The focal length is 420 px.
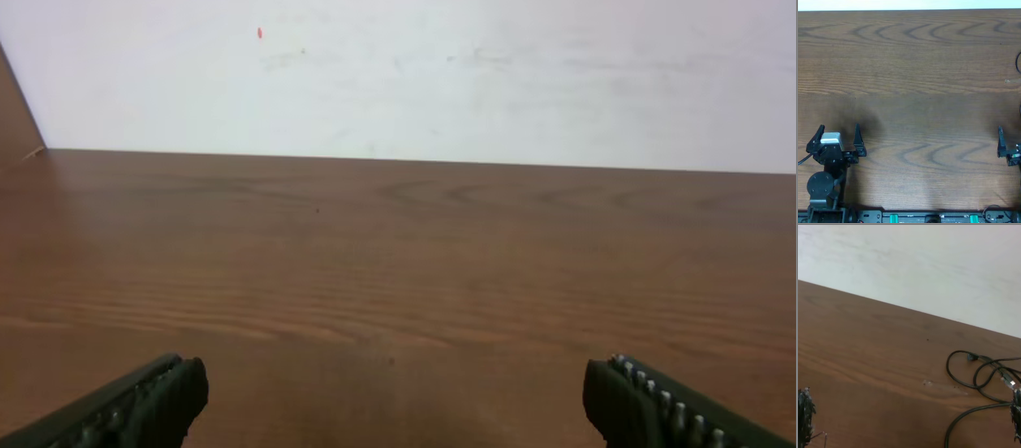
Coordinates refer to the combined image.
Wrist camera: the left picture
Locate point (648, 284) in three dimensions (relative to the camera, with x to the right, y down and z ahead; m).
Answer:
(0.230, 0.055, 0.387)

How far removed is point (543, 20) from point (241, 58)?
38.7 centimetres

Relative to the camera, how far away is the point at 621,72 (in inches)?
21.53

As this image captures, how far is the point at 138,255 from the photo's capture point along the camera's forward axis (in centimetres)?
41.1

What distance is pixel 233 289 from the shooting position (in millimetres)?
371

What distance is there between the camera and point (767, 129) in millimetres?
578

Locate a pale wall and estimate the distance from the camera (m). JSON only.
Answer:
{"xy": [395, 58], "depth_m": 0.549}

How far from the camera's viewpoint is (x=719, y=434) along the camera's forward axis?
0.203 ft

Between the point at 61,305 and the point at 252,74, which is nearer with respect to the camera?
the point at 61,305

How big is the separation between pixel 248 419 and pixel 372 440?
3.18 inches

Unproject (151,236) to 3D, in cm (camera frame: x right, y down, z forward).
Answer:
(-25.7, 1.4, 43.8)

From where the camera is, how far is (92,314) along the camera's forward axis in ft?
1.114

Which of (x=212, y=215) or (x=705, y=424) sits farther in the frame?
(x=212, y=215)

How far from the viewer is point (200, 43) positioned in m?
0.545

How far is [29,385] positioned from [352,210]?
12.42 inches

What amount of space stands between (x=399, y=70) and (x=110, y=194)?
39.4 cm

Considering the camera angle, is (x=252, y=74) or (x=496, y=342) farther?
(x=252, y=74)

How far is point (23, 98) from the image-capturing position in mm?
588
